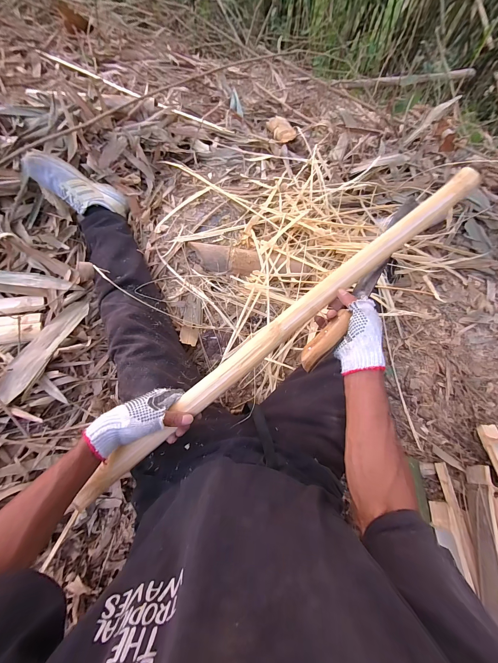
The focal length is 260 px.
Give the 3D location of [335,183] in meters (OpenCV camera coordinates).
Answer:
(0.256, -0.438, 0.782)

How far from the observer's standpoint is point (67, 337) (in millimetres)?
605

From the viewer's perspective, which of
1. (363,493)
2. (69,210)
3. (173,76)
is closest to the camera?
(363,493)

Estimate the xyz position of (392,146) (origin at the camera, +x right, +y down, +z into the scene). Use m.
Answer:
(0.457, -0.588, 0.842)

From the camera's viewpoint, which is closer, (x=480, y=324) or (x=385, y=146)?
(x=480, y=324)

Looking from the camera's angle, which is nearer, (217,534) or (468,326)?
(217,534)

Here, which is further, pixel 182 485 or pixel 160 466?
pixel 160 466

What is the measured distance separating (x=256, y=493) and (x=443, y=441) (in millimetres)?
526

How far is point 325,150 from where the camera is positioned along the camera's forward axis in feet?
2.987

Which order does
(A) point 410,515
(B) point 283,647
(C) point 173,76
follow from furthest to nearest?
(C) point 173,76, (A) point 410,515, (B) point 283,647

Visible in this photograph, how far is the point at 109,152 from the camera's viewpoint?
0.772 meters

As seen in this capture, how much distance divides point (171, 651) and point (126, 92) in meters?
1.434

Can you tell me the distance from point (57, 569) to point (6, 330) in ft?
1.629

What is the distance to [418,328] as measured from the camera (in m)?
0.746

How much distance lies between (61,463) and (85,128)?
89.3 cm

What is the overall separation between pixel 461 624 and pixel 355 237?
29.38 inches

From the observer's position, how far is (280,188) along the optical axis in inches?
30.44

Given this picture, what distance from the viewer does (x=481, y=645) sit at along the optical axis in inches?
7.53

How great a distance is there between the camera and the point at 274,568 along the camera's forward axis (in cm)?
23.8

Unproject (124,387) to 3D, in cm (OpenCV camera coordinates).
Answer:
(-24.5, 11.0, 51.8)

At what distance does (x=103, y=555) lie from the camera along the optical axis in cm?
52.1

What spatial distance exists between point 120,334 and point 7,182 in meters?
0.605

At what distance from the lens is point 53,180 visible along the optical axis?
2.206ft
